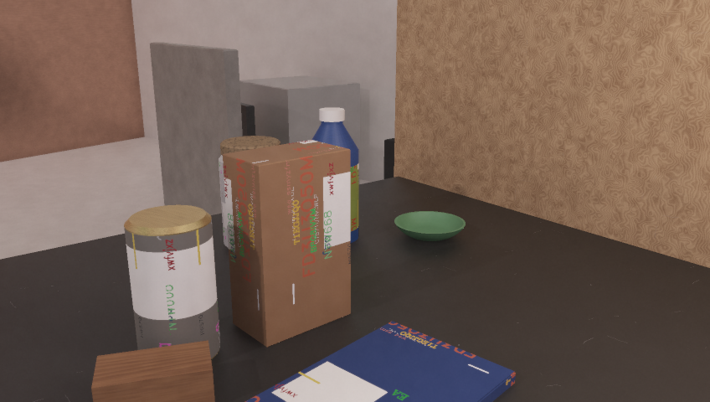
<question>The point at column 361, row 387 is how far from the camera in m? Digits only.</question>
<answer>0.463</answer>
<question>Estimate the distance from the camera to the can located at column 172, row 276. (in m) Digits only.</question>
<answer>0.472</answer>
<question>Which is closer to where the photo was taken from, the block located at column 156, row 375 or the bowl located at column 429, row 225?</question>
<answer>block</answer>
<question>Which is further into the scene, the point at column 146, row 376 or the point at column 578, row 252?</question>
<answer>point at column 578, row 252</answer>
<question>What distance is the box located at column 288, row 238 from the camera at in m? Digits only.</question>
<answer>0.526</answer>
